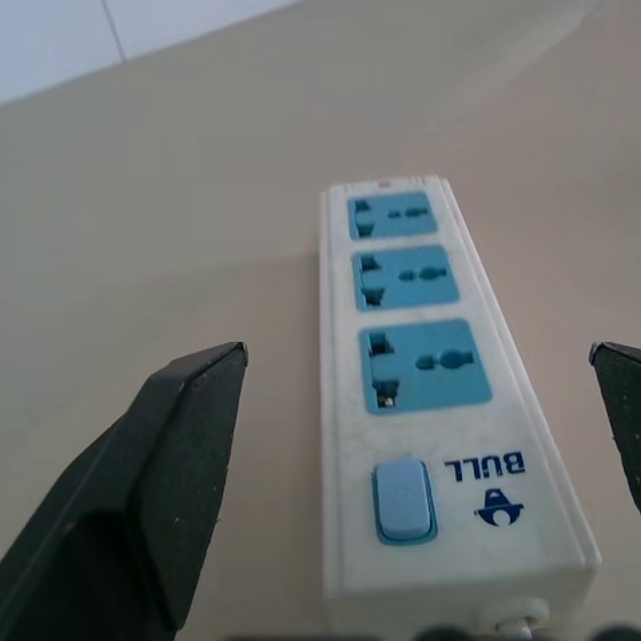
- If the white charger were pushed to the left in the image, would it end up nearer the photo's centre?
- Yes.
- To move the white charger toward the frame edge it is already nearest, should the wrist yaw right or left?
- Left.
